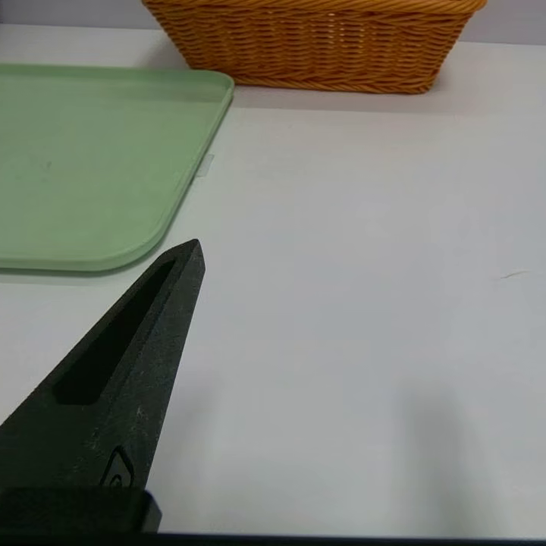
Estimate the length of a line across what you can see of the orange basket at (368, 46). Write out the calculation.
Physical span ≈ 23.7 cm
Edge pixels: (177, 46), (452, 46)
Apparent span = 452 - 177 = 275 px
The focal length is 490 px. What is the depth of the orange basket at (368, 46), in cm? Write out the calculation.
Distance from the camera = focal length × physical span / apparent span = 490 × 23.7 / 275 = 42.2 cm
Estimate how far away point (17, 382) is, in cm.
21.3
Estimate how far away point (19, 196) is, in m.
0.314
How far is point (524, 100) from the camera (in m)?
0.453
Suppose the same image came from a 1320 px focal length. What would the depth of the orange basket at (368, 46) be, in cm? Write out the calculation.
Distance from the camera = focal length × physical span / apparent span = 1320 × 23.7 / 275 = 113.8 cm
